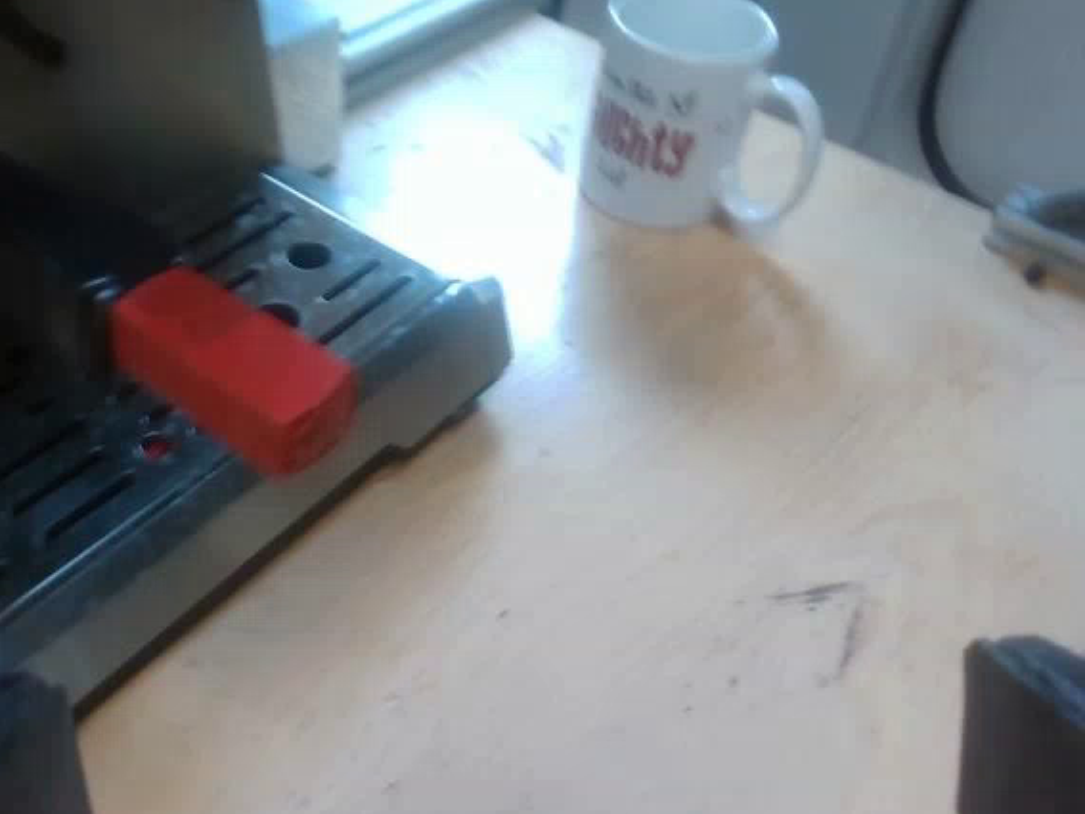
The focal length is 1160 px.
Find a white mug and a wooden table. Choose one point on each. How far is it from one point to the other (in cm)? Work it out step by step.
White mug: at (689, 104), depth ≈ 53.8 cm
Wooden table: at (686, 560), depth ≈ 43.4 cm
Difference across the image ≈ 20.3 cm
Depth difference = 53.8 - 43.4 = 10.4 cm
Distance = sqrt(difference across the image^2 + depth difference^2) = sqrt(20.3^2 + 10.4^2) = 22.8 cm
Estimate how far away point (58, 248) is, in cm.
22.0
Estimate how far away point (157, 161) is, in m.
0.443
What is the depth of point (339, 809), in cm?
35.4
